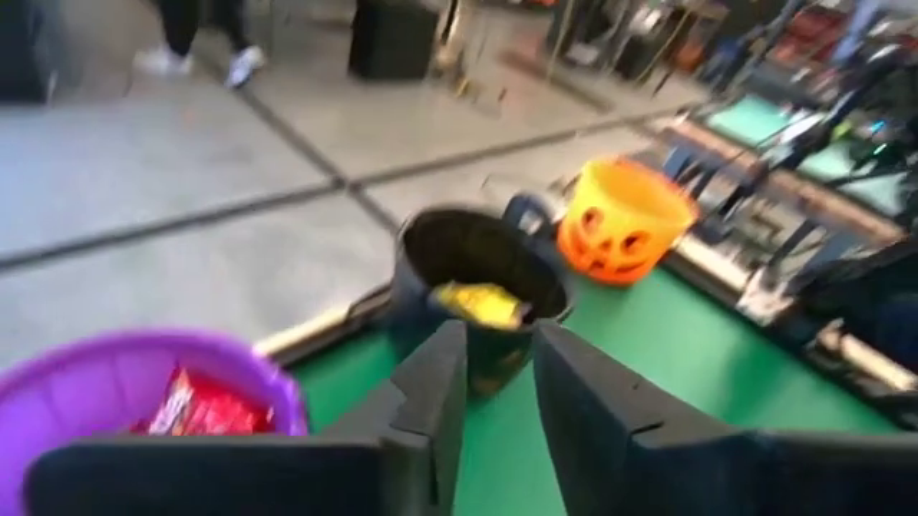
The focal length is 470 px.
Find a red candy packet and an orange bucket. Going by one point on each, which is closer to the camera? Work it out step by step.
Red candy packet: pixel (202, 409), depth ≈ 28.7 cm
Orange bucket: pixel (623, 252), depth ≈ 65.1 cm
Comparison: 28.7 < 65.1
Closer to the camera: red candy packet
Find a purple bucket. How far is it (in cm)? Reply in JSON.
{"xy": [81, 393], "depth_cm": 26.6}
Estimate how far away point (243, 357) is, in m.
0.284
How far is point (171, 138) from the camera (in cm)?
219.0
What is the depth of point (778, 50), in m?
3.068
